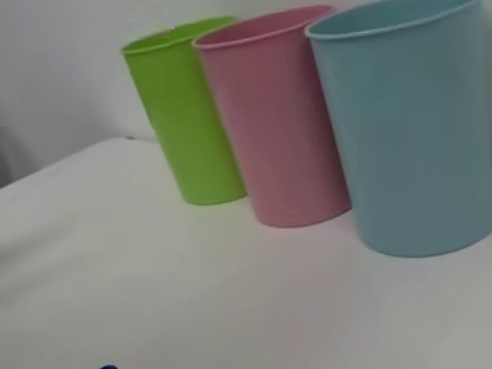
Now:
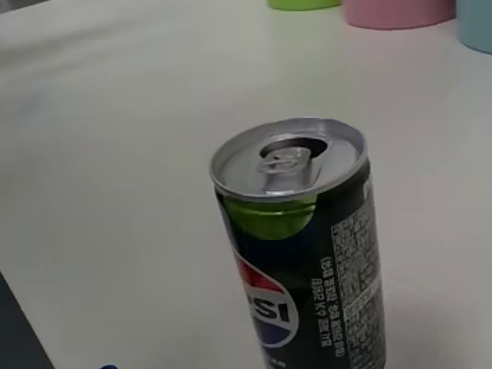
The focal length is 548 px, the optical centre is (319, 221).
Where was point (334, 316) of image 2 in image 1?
out of view
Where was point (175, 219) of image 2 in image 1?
out of view
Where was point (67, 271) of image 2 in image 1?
out of view
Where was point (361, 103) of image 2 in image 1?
[274, 337]
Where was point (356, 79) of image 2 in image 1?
[269, 302]
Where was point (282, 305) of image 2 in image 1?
out of view
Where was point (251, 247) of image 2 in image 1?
out of view
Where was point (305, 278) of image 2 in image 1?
out of view
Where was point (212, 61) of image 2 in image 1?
[132, 285]
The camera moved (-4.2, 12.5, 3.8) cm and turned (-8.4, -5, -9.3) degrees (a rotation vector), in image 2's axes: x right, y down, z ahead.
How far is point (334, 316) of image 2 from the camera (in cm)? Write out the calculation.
Match in image 1: out of view, so can't triangulate
Depth ≈ 18.8 cm
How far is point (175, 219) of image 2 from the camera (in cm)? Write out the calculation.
Match in image 1: out of view, so can't triangulate
Depth ≈ 34.5 cm
